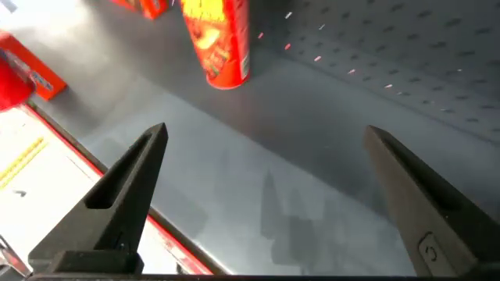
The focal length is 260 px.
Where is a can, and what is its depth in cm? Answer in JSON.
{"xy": [216, 18], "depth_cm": 28.3}
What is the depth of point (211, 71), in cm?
35.6
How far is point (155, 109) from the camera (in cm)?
38.6
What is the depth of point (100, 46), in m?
0.48
